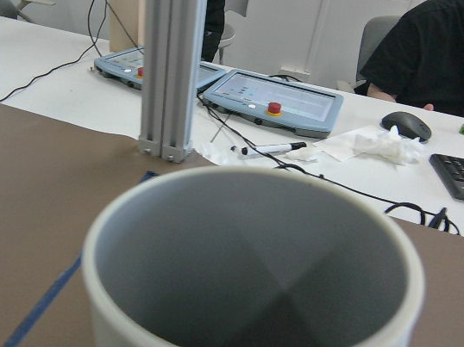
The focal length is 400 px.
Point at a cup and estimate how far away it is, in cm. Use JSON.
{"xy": [228, 257], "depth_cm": 14.6}
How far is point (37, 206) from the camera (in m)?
0.435
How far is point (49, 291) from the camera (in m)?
0.342
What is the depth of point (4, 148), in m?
0.525
